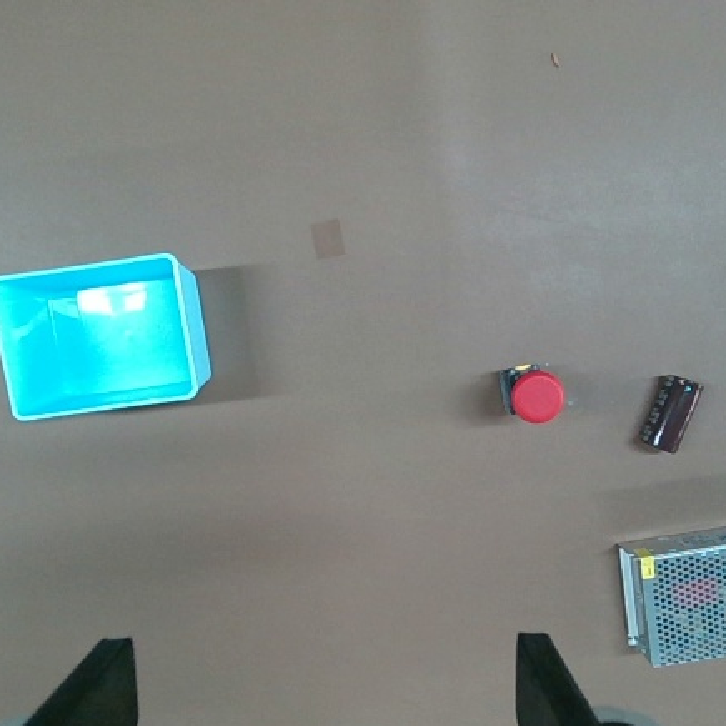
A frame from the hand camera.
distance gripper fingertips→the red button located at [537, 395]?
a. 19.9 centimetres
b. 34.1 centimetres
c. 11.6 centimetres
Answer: b.
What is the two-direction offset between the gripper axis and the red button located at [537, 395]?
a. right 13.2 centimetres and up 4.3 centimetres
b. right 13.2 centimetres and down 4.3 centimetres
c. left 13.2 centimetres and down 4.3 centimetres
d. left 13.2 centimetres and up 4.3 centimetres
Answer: a.
